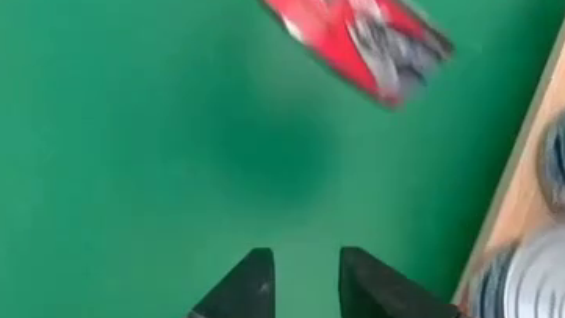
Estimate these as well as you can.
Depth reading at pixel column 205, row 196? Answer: about 10.1 in
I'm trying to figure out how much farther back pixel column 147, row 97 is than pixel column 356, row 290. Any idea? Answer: about 7.0 in
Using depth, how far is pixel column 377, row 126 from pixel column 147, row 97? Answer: about 5.0 in
